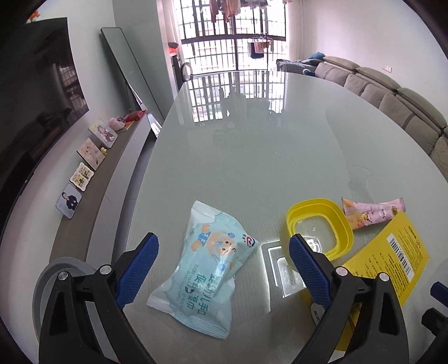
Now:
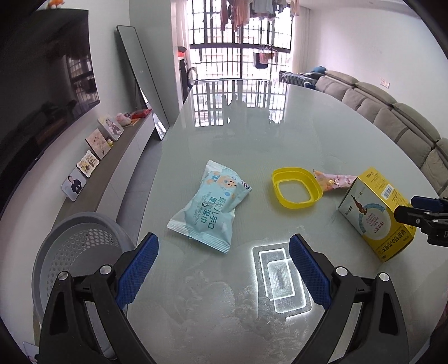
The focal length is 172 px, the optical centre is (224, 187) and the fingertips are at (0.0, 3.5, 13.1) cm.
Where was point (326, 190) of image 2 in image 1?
[356, 228]
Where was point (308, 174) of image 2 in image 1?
[334, 206]
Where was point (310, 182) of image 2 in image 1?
[337, 219]
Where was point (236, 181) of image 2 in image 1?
[234, 241]
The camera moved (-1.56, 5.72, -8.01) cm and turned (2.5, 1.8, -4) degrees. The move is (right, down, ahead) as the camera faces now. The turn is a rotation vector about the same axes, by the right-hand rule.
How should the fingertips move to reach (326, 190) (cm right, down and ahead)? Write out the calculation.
Same point in image 1: (356, 228)
Lens distortion: too large to triangulate
Depth ≈ 23.2 cm
Right of the camera ≈ 15.9 cm
Down from the camera ≈ 0.4 cm
From the fingertips = (right, down, depth) − fingertips = (15.9, 0.4, 23.2) − (0.0, 3.5, 13.1) = (15.9, -3.1, 10.1) cm
Between the fingers? no
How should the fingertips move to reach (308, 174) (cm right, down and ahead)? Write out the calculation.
Same point in image 1: (334, 206)
Lens distortion: too large to triangulate
Depth ≈ 24.2 cm
Right of the camera ≈ 13.1 cm
Down from the camera ≈ -2.0 cm
From the fingertips = (right, down, depth) − fingertips = (13.1, -2.0, 24.2) − (0.0, 3.5, 13.1) = (13.1, -5.5, 11.1) cm
Between the fingers? no
